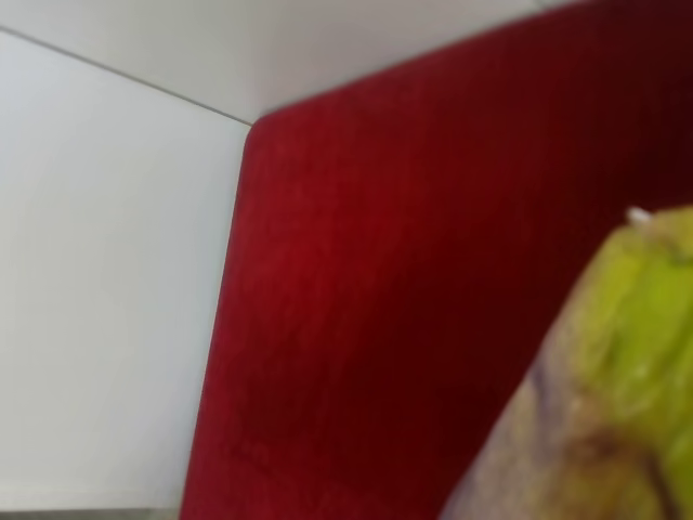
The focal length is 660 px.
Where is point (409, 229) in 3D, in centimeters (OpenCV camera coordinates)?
(3.8, -2.8, 43.4)

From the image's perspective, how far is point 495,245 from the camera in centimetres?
38.1

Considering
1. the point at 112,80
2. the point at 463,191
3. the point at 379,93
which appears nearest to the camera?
the point at 463,191

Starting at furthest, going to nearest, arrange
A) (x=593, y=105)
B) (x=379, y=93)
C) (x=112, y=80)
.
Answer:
(x=112, y=80) > (x=379, y=93) > (x=593, y=105)

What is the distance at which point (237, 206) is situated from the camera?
2.001ft

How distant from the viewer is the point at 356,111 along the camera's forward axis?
496 millimetres

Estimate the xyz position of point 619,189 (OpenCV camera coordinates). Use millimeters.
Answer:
(132, -41, 330)

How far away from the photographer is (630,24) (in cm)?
34.1

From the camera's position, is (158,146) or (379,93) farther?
(158,146)

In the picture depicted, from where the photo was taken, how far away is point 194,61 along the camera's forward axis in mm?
531

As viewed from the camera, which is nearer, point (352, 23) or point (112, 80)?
point (352, 23)

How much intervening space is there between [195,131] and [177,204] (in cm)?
6.7

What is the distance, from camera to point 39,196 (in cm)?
53.7

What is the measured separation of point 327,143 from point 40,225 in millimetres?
240

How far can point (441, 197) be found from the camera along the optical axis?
1.372 ft

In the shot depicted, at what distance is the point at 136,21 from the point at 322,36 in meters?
0.142

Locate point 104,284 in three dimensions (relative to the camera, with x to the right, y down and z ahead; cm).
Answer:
(-20.9, 1.0, 56.3)

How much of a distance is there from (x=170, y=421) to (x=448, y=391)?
318mm

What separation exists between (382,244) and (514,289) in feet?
0.369

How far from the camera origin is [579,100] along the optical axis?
1.167ft

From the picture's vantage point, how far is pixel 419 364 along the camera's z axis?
41.0 centimetres

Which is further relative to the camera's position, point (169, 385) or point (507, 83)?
point (169, 385)

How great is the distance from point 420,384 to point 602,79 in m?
0.199
